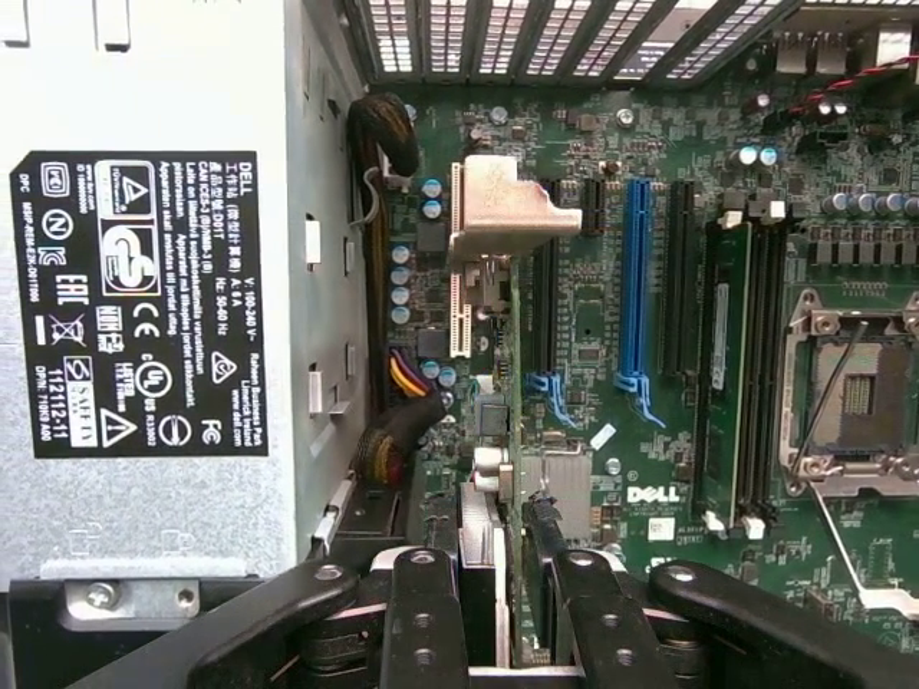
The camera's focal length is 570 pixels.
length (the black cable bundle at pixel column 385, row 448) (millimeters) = 36
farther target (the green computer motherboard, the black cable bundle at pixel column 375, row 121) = green computer motherboard
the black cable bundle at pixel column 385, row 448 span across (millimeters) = 17
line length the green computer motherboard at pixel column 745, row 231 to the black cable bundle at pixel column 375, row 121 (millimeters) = 158
